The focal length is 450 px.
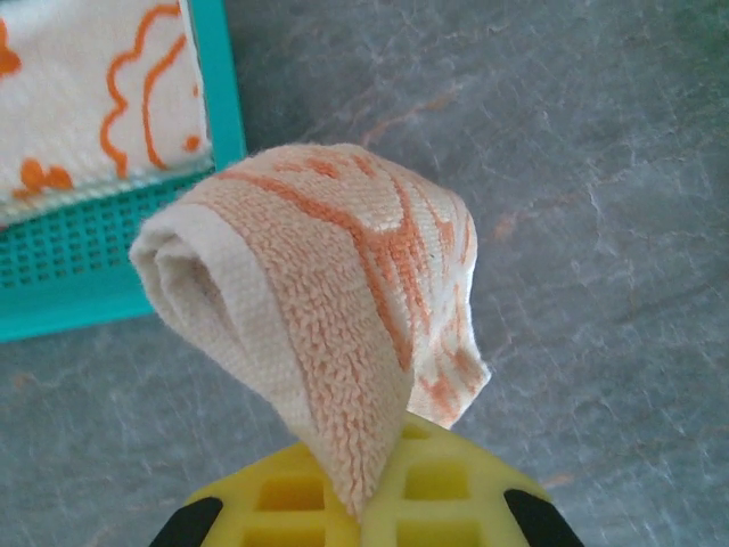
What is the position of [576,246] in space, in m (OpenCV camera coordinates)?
(0.145, -0.018, 0.296)

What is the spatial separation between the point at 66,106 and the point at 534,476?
40.4cm

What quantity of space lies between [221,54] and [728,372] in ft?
1.153

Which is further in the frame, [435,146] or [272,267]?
[435,146]

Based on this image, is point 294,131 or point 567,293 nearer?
point 567,293

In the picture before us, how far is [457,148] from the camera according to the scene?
1.018 feet

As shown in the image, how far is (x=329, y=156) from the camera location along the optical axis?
0.081m

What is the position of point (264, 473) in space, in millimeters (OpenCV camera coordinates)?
(-14, 30, 68)

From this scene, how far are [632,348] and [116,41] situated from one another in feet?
1.307

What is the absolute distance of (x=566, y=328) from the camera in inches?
11.56

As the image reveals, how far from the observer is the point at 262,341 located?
64 mm

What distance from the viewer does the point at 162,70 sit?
295mm

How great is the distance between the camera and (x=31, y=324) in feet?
0.752

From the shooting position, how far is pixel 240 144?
8.65 inches

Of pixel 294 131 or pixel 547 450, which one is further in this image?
pixel 294 131

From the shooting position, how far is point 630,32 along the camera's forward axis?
0.299 meters

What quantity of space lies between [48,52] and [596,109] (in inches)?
14.88

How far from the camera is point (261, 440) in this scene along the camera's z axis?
12.46 inches

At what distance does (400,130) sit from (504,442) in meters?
0.224

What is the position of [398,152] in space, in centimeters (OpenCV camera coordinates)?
(2.8, -8.6, 31.6)

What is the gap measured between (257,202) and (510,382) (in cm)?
26.7
